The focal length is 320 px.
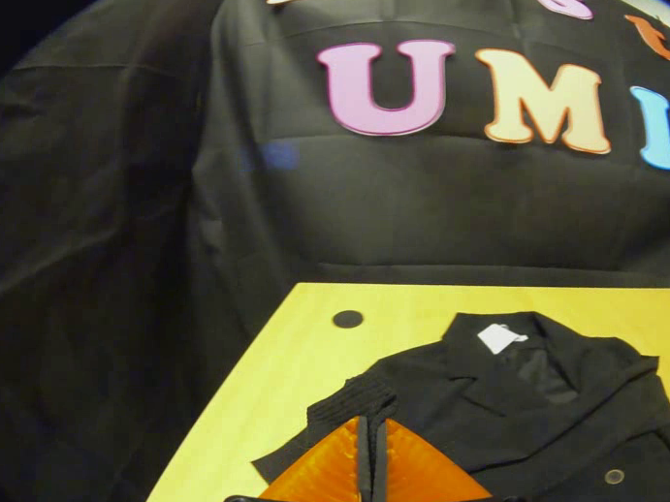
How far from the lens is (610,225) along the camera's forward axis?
0.57 m

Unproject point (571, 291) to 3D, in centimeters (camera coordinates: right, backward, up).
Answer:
(47.9, -48.8, -7.8)

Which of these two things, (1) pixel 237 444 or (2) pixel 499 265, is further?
(2) pixel 499 265

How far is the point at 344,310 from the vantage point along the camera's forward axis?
50.9 cm

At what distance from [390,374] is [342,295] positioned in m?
0.25

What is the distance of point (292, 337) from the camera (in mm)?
437

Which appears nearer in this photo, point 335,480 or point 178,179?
point 335,480

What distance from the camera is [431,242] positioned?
0.73 meters

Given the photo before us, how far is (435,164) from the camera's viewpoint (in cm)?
66.1

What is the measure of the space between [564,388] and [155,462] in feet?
2.36

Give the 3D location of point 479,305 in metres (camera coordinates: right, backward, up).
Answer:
(0.250, -0.484, -0.104)

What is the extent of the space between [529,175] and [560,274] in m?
0.32

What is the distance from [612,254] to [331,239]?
792 mm

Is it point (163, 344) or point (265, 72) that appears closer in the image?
point (163, 344)

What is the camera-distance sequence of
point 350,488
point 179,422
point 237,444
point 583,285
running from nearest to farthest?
point 350,488, point 237,444, point 179,422, point 583,285

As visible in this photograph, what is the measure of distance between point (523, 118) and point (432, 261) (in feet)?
1.54

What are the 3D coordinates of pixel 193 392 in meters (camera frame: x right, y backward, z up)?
(-0.372, -0.640, -0.384)

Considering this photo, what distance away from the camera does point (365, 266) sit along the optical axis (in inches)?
31.31

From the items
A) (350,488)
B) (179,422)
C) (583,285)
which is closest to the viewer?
(350,488)

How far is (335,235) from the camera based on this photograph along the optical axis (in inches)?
31.32

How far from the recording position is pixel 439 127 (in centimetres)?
62.6

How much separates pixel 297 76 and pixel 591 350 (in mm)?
886

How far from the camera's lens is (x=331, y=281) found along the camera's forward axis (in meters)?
0.83
